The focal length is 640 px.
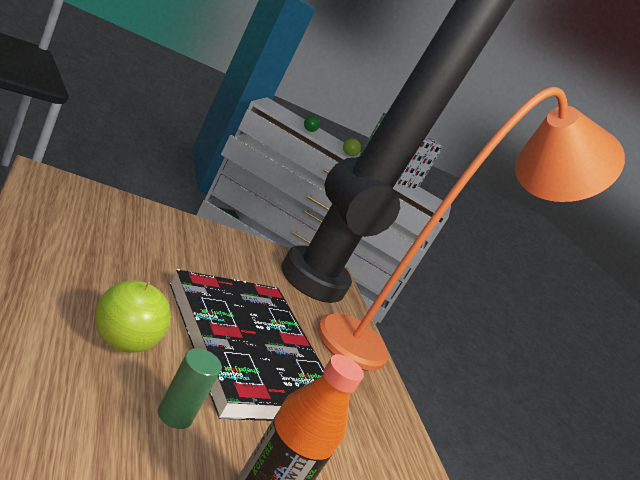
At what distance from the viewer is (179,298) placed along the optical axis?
813mm

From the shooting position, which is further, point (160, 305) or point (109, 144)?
point (109, 144)

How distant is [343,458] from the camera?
0.715 metres

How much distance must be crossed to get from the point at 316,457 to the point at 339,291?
499mm

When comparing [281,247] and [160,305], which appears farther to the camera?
[281,247]

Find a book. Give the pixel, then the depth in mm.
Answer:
(246, 343), 769 mm

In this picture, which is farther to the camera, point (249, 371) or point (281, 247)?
point (281, 247)

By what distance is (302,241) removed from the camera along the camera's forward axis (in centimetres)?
268.1

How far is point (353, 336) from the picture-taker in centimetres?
92.4

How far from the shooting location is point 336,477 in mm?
683

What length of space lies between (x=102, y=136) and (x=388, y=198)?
2340 millimetres

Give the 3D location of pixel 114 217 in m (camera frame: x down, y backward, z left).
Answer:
(-0.032, -0.921, 0.294)

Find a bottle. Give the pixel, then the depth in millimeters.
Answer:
(306, 426), 510 millimeters

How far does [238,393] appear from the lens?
68.3cm

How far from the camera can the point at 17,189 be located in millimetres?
860

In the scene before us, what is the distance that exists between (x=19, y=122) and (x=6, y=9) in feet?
6.754

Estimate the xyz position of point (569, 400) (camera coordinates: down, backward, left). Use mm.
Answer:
(744, -2983, -1157)

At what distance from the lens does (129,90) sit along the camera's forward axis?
370.2 cm

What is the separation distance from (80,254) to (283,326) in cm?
27.2
